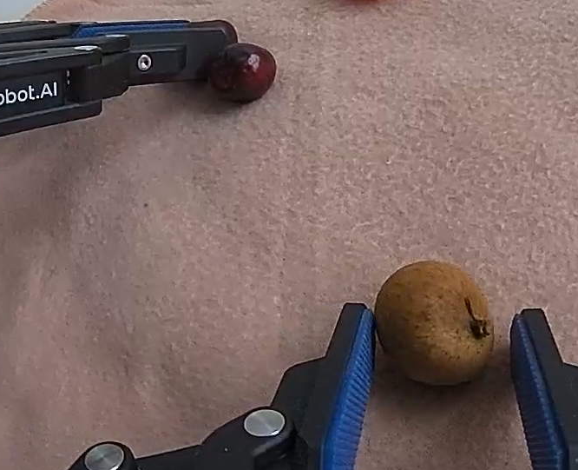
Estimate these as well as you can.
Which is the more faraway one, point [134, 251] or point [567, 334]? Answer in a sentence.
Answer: Point [134, 251] is deeper.
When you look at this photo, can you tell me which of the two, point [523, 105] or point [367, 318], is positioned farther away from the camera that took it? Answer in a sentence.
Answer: Point [523, 105] is the more distant one.
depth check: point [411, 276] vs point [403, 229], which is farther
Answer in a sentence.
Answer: My answer is point [403, 229].
